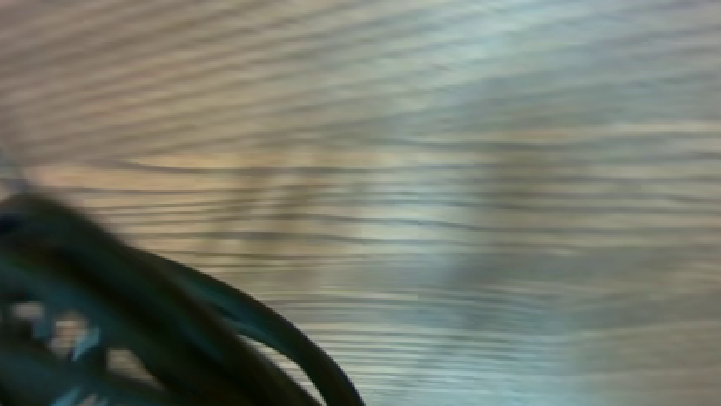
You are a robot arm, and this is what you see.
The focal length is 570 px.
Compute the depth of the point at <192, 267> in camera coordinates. approximately 28.6 cm
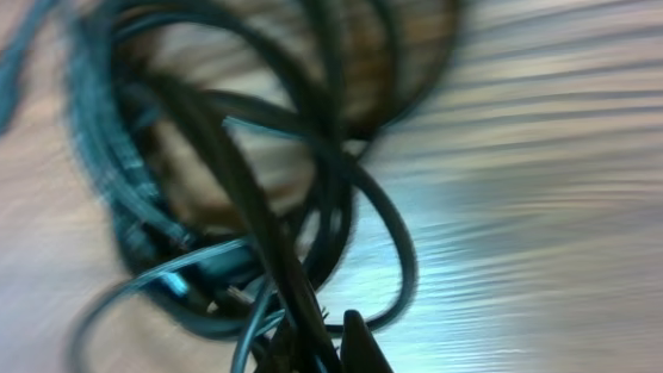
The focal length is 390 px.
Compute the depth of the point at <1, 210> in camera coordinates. approximately 16.2 cm
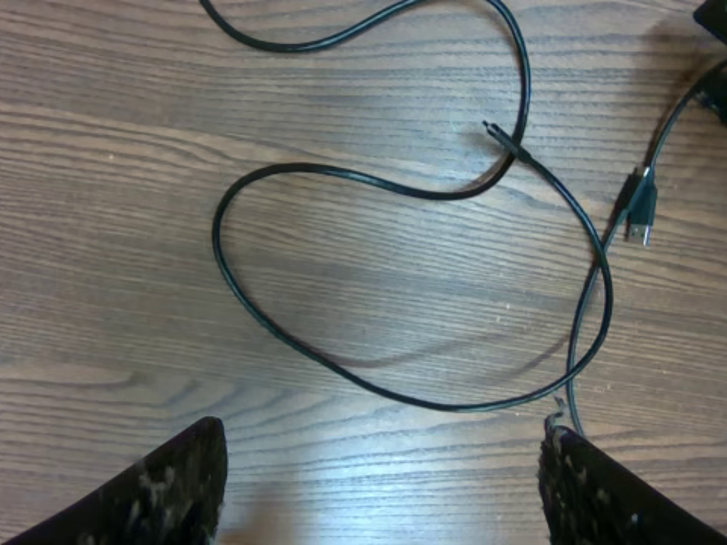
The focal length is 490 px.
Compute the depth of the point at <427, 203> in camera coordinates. approximately 32.2 cm
